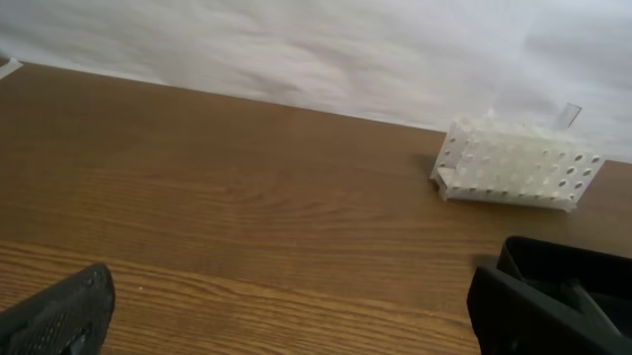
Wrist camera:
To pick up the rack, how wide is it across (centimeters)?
9.9
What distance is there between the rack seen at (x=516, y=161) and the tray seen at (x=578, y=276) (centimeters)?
14.6
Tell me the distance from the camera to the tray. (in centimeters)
33.9
